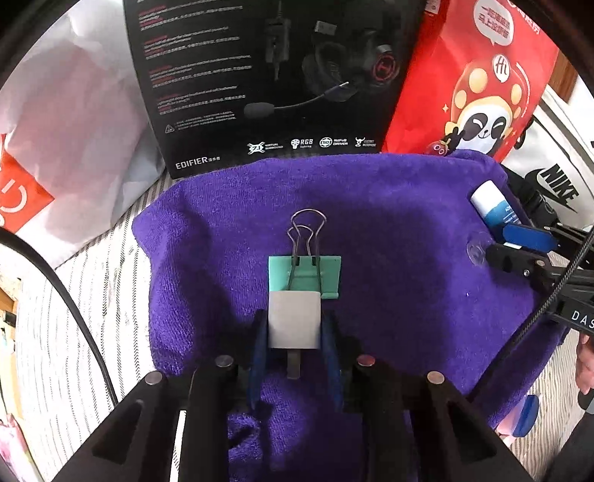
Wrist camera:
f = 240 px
The distance from the camera to the purple towel near (393, 206) comes out to 7.1 in.
Along the camera's viewing axis, the green binder clip near (305, 272) is 5.1 in out.
The distance from the camera to the black headset box near (259, 69) is 5.0 in.
From the lens, the spot at (340, 111) is about 6.8 in away.
